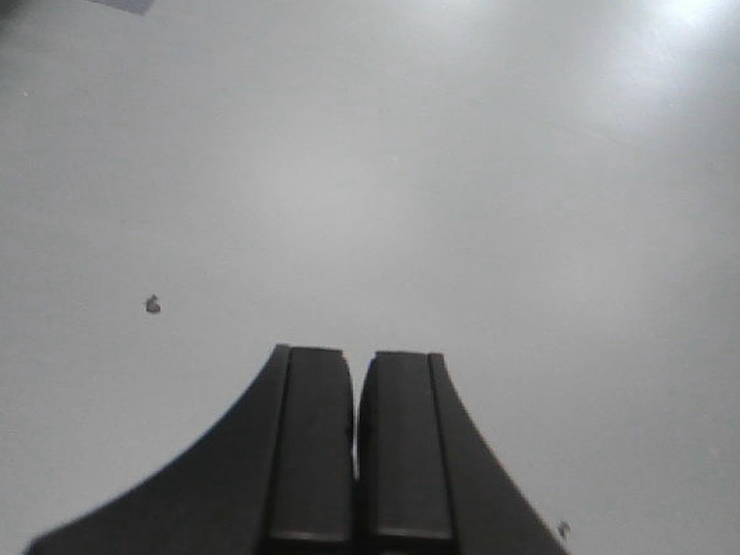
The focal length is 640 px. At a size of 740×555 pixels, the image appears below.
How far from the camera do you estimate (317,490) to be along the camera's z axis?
77 mm

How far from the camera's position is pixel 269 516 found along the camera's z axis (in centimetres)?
7.1

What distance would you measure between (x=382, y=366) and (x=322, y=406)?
15 millimetres

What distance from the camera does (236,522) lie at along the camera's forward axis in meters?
0.066

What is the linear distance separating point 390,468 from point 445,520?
0.011m

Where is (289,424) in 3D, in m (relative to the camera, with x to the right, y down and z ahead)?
(-0.011, 0.021, 0.089)

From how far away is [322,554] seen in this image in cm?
7.2

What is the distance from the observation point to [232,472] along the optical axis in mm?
76

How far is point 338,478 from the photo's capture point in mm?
80

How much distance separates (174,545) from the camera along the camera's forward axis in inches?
2.38

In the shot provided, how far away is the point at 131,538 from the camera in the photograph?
61mm

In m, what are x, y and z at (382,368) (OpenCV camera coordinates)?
(0.002, 0.015, 0.104)

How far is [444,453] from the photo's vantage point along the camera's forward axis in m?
0.086

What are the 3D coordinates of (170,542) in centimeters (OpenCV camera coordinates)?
(-1.9, 2.5, 6.1)

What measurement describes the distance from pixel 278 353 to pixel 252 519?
43 mm

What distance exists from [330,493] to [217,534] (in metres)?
0.018
